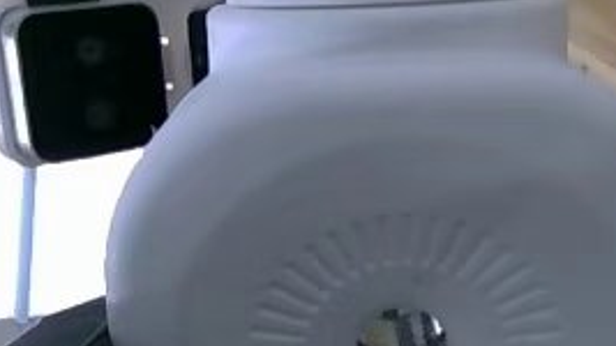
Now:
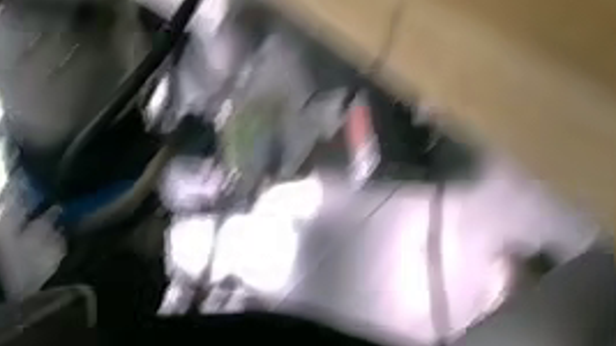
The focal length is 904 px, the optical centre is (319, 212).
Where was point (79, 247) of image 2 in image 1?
hidden
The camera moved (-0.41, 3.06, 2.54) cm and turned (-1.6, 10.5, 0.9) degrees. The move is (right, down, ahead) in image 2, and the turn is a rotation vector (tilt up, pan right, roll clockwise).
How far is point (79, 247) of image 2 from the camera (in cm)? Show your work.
Match in image 1: hidden, so can't triangulate
Estimated depth ≈ 39.7 cm
